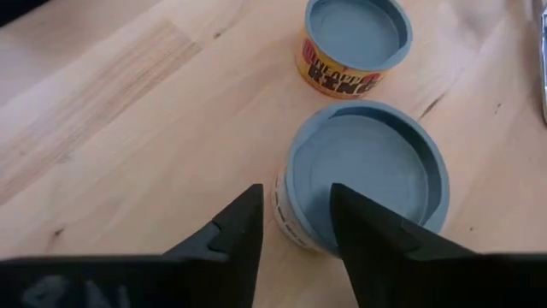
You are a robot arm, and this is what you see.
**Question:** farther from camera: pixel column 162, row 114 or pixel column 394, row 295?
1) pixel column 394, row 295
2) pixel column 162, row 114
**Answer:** 2

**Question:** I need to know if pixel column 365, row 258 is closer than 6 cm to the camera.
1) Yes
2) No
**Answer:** 2

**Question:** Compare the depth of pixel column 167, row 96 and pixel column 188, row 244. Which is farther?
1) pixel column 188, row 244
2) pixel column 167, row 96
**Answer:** 2

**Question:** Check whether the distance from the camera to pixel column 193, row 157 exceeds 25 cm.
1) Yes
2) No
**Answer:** 2

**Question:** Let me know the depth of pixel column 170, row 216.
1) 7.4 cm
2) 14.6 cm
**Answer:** 2

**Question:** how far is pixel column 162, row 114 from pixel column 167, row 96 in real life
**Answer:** 1.2 cm

